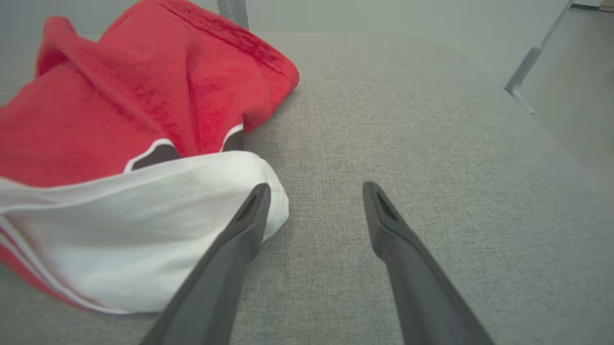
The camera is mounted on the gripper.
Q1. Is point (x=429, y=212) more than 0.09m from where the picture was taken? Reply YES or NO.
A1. YES

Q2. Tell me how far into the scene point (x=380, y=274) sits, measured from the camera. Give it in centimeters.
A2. approximately 13.4cm

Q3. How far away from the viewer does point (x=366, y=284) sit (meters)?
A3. approximately 0.130m

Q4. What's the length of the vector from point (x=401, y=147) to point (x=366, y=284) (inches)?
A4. approximately 4.6in

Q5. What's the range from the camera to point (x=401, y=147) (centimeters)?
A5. approximately 19.9cm

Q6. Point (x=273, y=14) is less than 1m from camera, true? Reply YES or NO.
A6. YES

